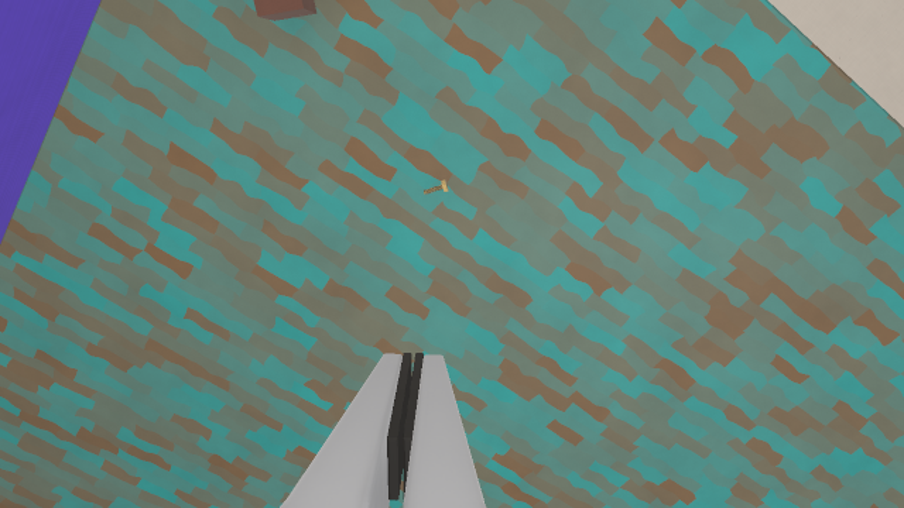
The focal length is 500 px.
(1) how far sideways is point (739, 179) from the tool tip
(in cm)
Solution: right by 23.8
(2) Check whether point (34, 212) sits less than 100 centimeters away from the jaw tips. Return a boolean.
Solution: True
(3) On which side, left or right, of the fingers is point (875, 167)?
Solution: right
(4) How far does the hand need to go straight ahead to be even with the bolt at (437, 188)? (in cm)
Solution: 27.0
